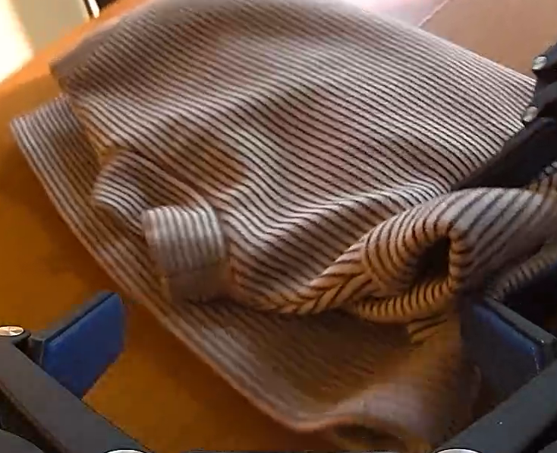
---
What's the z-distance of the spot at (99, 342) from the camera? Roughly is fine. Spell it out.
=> Thirteen centimetres
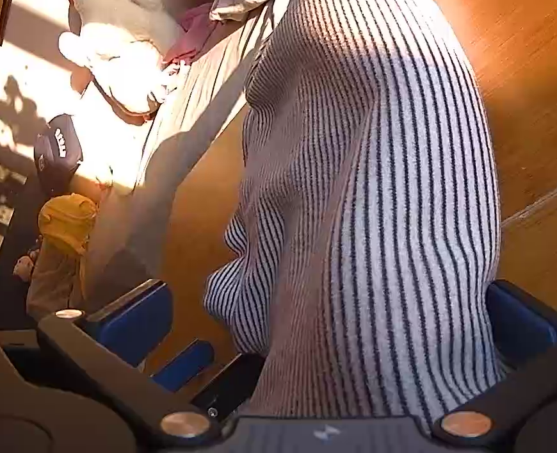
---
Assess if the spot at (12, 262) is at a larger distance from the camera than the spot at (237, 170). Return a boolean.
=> True
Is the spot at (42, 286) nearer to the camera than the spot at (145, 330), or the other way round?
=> The spot at (145, 330)
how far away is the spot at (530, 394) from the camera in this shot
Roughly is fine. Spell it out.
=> Six centimetres
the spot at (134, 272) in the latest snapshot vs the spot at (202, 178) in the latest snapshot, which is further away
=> The spot at (134, 272) in the latest snapshot
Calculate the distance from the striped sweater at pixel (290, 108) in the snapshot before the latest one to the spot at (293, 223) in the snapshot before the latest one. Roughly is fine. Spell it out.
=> Seven centimetres
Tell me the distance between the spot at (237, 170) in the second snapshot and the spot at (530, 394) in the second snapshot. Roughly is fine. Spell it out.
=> Thirty-eight centimetres
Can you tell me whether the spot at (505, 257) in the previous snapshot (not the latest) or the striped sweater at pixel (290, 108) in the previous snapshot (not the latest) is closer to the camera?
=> The spot at (505, 257) in the previous snapshot (not the latest)
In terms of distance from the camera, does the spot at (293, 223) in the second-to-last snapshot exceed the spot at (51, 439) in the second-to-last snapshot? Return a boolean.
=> True
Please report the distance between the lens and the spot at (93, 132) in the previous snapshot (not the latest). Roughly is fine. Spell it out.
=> Twenty-nine centimetres
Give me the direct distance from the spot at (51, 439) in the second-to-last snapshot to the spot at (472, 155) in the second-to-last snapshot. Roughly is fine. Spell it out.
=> Twenty-one centimetres
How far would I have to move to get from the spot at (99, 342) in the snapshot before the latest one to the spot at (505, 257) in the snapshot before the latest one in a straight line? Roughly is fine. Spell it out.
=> Thirteen centimetres
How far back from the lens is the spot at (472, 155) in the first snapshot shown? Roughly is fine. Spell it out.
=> Twenty-three centimetres
